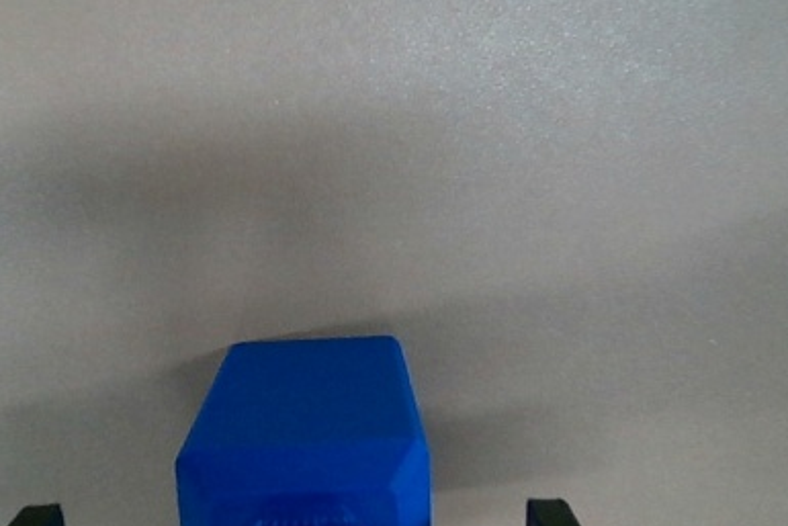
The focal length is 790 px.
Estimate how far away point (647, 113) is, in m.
0.202
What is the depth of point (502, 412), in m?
0.212
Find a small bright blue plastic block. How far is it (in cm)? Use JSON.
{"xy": [305, 459], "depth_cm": 14.5}
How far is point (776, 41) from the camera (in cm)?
20.0
